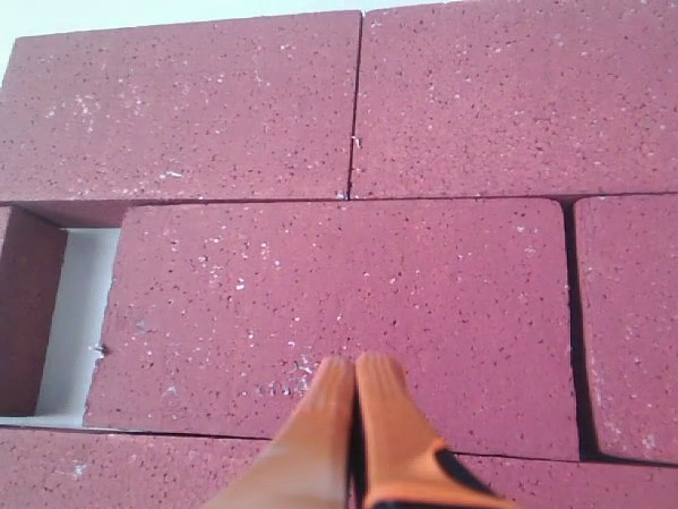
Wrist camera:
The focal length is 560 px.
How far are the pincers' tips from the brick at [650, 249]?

The gap is 0.188 m.

